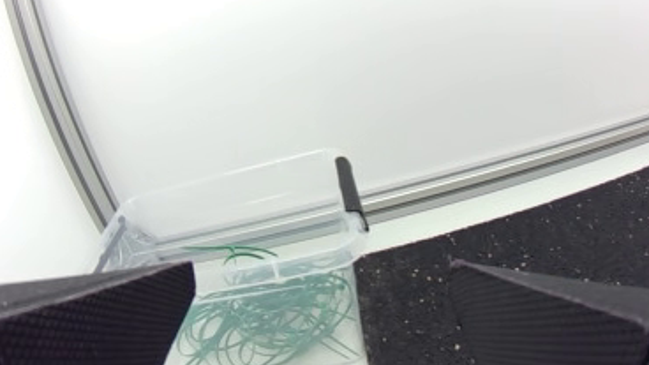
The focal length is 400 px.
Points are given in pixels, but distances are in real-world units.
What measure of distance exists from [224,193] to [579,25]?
59.8 cm

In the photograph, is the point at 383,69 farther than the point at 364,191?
No

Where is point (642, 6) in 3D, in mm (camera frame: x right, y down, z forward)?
(580, -311, 500)

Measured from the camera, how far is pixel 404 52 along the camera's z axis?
0.528m

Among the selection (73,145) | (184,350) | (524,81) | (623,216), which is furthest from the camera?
(524,81)

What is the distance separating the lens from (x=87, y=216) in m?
0.556

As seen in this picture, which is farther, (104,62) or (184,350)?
(104,62)

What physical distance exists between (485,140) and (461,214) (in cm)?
13.1

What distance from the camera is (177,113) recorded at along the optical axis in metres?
0.542

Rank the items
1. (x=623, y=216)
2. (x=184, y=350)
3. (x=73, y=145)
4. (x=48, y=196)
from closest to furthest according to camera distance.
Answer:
(x=184, y=350), (x=623, y=216), (x=48, y=196), (x=73, y=145)

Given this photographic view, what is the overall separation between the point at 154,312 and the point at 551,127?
0.690m

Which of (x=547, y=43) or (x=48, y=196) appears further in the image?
(x=547, y=43)

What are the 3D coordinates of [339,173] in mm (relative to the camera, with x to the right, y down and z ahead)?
(14, -8, 382)

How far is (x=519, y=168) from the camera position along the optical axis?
586mm

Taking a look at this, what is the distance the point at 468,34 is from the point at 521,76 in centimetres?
11.8

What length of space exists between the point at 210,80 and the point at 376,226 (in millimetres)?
322

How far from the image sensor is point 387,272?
0.488 meters

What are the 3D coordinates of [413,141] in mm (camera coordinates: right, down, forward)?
(135, -61, 596)

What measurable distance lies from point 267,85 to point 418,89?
8.52 inches

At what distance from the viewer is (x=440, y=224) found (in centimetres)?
56.5

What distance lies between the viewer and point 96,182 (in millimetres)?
551

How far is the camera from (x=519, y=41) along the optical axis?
1.733ft

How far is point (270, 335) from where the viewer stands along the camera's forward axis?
14.24 inches
